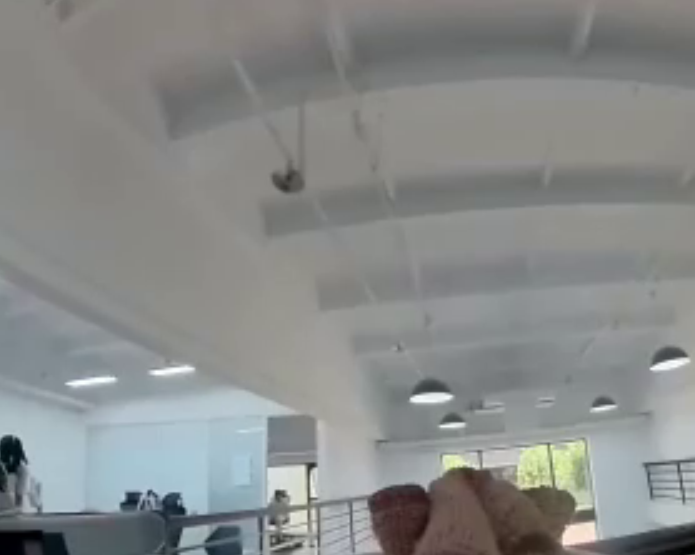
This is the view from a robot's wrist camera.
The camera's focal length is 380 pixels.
Q1. Estimate the camera's range to the point at (491, 216). Answer in a sentence.
A1. I'd estimate 3.66 m.

Q2. how far is it the point at (223, 311) to the point at (226, 433)
Answer in a sentence.
A2. The distance is about 2.91 m.

Q3. am i right that the point at (293, 216) is further from camera than the point at (226, 433)
(yes/no)
A3. No

Q4. Give the depth of the point at (223, 311) relative to the camera. Tell me briefly.
A4. Around 3.63 m.

Q5. Which of the point at (248, 196) and the point at (563, 293) is the camera farther from? Tell me briefly.
A5. Farther: the point at (563, 293)

Q6. Depth reading at the point at (171, 96)? Answer in a sentence.
A6. It's about 2.75 m away.

Q7. Please compute the straight-line distance between the point at (491, 216) and the point at (248, 196). Tell me briefly.
A7. About 2.33 m, straight-line.

